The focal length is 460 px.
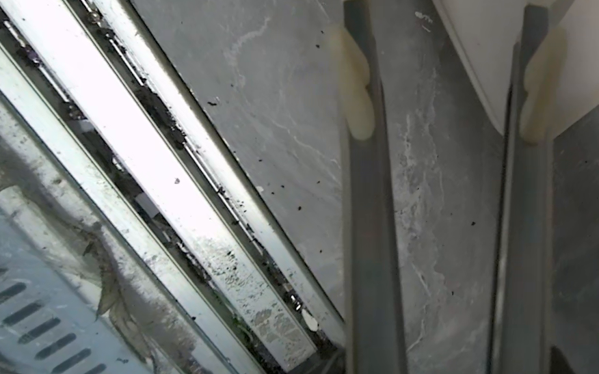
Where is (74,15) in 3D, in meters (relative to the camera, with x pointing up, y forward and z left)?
(0.073, 0.234, 0.094)

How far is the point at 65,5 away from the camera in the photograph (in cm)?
23.3

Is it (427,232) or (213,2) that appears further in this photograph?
(427,232)

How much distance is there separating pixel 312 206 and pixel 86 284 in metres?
0.11

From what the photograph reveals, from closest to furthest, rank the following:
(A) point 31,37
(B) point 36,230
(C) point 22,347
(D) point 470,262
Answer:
1. (A) point 31,37
2. (B) point 36,230
3. (C) point 22,347
4. (D) point 470,262

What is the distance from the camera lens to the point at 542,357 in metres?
0.07

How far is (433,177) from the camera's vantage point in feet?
0.92

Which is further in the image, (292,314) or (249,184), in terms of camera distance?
(292,314)

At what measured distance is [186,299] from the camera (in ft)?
0.94

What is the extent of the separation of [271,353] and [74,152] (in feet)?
0.48

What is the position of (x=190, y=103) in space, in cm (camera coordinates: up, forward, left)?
(4.0, 25.3, 5.1)

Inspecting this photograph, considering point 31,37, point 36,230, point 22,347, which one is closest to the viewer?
point 31,37

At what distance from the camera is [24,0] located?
231mm

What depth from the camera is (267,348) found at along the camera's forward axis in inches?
11.99

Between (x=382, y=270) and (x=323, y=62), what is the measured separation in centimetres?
18.6

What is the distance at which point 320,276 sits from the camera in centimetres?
29.5

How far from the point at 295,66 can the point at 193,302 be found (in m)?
0.13

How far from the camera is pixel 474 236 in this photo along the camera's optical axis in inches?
11.75

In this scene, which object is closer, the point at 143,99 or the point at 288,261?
the point at 143,99

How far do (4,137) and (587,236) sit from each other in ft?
1.13

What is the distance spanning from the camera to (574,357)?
1.137 feet

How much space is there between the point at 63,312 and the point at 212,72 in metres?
0.13

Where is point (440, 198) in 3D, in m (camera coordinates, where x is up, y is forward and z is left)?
(-0.008, 0.285, -0.089)
